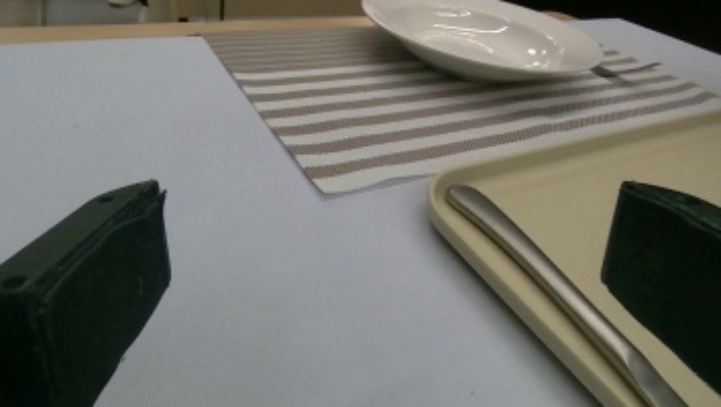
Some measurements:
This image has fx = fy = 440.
extra depth of the point at (620, 39) over the point at (719, 84): 8.8 centimetres
lens-to-point at (170, 180) distance: 21.5 centimetres
farther one between the point at (133, 161) and the point at (410, 379): the point at (133, 161)
the point at (719, 84) to the point at (620, 39) dist: 13.1 centimetres
